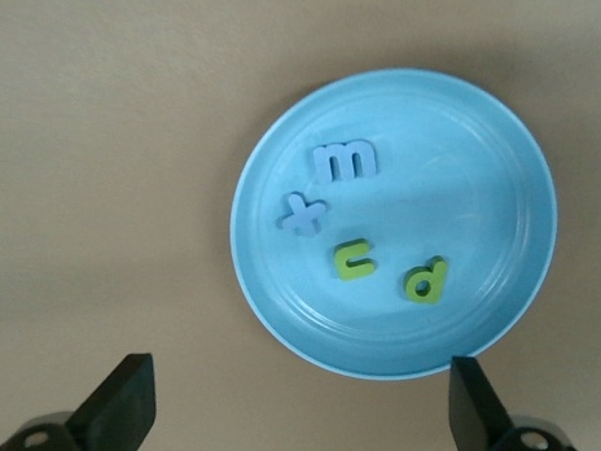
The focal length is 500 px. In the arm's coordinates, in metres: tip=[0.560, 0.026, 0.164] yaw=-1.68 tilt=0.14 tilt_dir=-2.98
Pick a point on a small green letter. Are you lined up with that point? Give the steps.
Small green letter: at (350, 250)
Going straight down, the gripper lands at: (307, 236)
Gap right in the picture ≈ 0.027 m
Gap up in the picture ≈ -0.009 m
Picture right, in the arm's axes = (cos(yaw), sin(yaw)) = (cos(-1.68), sin(-1.68)) = (-0.109, -0.994)
Picture up, in the arm's axes = (-sin(yaw), cos(yaw)) = (0.994, -0.109)
Move = gap right × picture right + gap up × picture up = 0.027 × (-0.109, -0.994) + (-0.009) × (0.994, -0.109) = (-0.012, -0.026) m
New position = tip + move = (0.560, 0.026) + (-0.012, -0.026) = (0.548, 0.000) m
Distance to move = √((-0.012)² + (-0.026)²) = 0.029 m
Lined up (within 0.02 m)? 0.029 ≥ 0.02, so no
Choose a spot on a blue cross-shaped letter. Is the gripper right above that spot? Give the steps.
Blue cross-shaped letter: at (305, 215)
Going straight down, the gripper lands at: (307, 236)
Gap right in the picture ≈ -0.002 m
Gap up in the picture ≈ 0.014 m
Picture right, in the arm's axes = (cos(yaw), sin(yaw)) = (cos(-1.68), sin(-1.68)) = (-0.109, -0.994)
Picture up, in the arm's axes = (-sin(yaw), cos(yaw)) = (0.994, -0.109)
Move = gap right × picture right + gap up × picture up = -0.002 × (-0.109, -0.994) + 0.014 × (0.994, -0.109) = (0.014, 0.000) m
New position = tip + move = (0.560, 0.026) + (0.014, 0.000) = (0.574, 0.026) m
Distance to move = √(0.014² + 0.000²) = 0.014 m
Lined up (within 0.02 m)? 0.014 < 0.02, so yes
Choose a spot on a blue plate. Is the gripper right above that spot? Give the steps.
Blue plate: at (394, 211)
Going straight down, the gripper lands at: (307, 236)
Gap right in the picture ≈ 0.056 m
Gap up in the picture ≈ 0.013 m
Picture right, in the arm's axes = (cos(yaw), sin(yaw)) = (cos(-1.68), sin(-1.68)) = (-0.109, -0.994)
Picture up, in the arm's axes = (-sin(yaw), cos(yaw)) = (0.994, -0.109)
Move = gap right × picture right + gap up × picture up = 0.056 × (-0.109, -0.994) + 0.013 × (0.994, -0.109) = (0.007, -0.057) m
New position = tip + move = (0.560, 0.026) + (0.007, -0.057) = (0.567, -0.031) m
Distance to move = √(0.007² + (-0.057)²) = 0.057 m
Lined up (within 0.02 m)? 0.057 ≥ 0.02, so no
